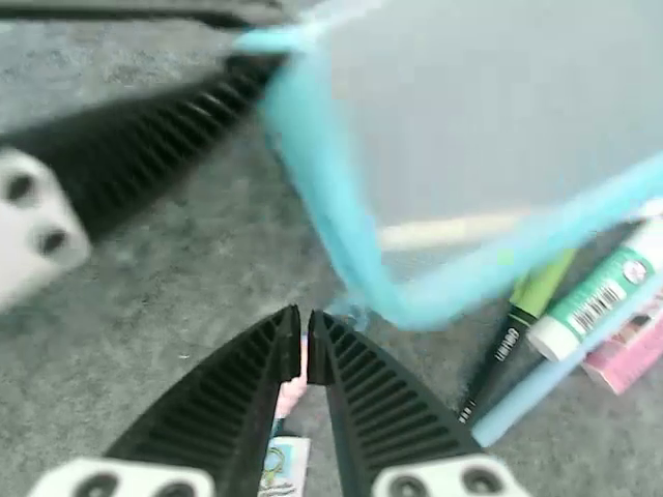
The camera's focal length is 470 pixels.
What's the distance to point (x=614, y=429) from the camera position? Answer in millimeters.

234

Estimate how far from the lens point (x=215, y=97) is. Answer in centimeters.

10.8

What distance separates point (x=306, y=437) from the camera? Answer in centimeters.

20.9

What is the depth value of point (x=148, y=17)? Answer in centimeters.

18.4

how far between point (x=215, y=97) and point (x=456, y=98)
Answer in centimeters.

12.9

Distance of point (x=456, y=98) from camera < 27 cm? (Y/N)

Y.

